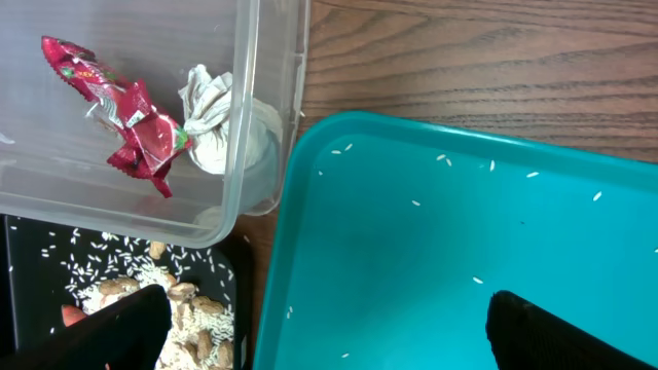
- remaining stroke from fingertips to the crinkled red snack wrapper at (156,139): 12.9 centimeters
- sideways and up-down fingertip shift to the crinkled red snack wrapper at (156,139): left by 10.8 centimeters, then up by 0.7 centimeters
